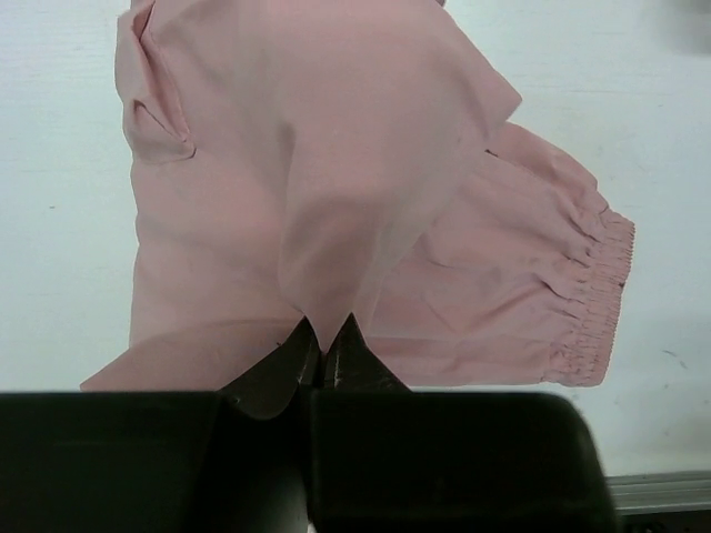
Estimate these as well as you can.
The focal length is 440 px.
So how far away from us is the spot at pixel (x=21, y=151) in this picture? Maybe 13 inches.
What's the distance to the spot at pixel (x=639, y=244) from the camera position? Depth: 16 inches.
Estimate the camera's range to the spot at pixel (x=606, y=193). Somewhere near 15 inches.
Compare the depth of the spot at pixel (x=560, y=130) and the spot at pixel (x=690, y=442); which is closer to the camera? The spot at pixel (x=560, y=130), by the look of it.
